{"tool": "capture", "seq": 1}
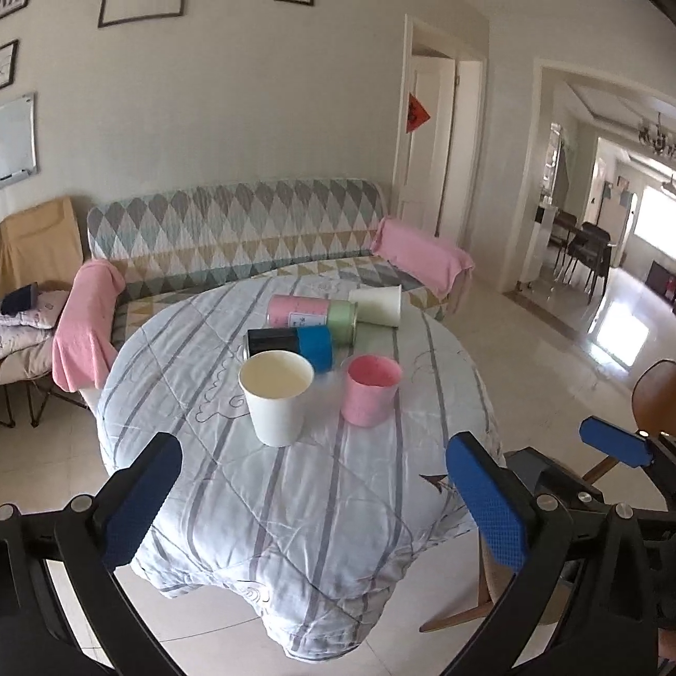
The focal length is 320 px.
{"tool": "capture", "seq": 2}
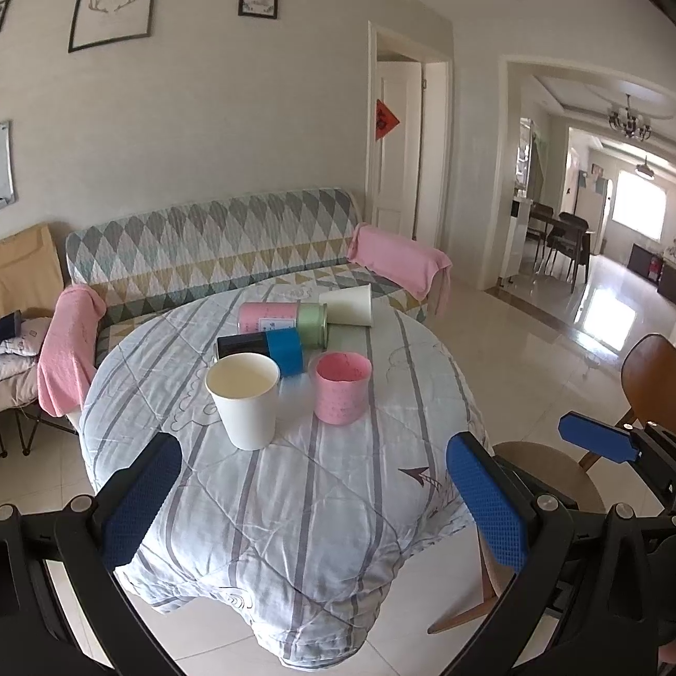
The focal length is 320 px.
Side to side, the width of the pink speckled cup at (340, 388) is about 0.057 meters.
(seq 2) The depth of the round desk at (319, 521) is 0.259 meters.
